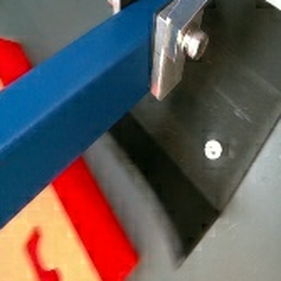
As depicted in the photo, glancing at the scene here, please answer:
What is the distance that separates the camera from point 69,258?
19.9 cm

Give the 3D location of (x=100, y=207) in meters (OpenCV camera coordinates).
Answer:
(-0.035, 0.044, 0.230)

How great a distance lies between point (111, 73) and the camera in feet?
0.38

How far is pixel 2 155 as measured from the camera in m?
0.09

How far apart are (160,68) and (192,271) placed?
0.13 metres

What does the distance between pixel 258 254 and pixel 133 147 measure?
0.323ft

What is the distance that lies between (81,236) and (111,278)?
0.104ft

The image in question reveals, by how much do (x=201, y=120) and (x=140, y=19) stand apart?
80 mm

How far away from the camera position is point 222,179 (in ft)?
0.60

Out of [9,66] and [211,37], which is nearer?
[211,37]

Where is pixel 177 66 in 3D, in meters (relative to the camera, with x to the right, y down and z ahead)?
(0.019, -0.029, 0.138)

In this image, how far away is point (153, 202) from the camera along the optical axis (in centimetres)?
14.9

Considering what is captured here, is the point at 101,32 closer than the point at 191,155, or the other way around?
the point at 101,32

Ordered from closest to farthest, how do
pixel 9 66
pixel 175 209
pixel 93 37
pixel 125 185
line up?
pixel 93 37 → pixel 175 209 → pixel 125 185 → pixel 9 66

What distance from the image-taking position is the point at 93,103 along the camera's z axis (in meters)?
0.11

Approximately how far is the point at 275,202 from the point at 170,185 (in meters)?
0.07

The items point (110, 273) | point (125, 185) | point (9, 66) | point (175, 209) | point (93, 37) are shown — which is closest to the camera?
point (93, 37)

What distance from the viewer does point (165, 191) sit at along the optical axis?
6.34 inches

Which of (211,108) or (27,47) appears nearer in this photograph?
(211,108)

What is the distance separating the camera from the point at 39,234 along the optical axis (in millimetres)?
232

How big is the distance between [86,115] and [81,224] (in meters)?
0.11

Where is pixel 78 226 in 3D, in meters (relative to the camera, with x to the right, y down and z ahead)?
(-0.047, 0.049, 0.202)

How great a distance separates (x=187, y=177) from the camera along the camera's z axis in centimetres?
19.5
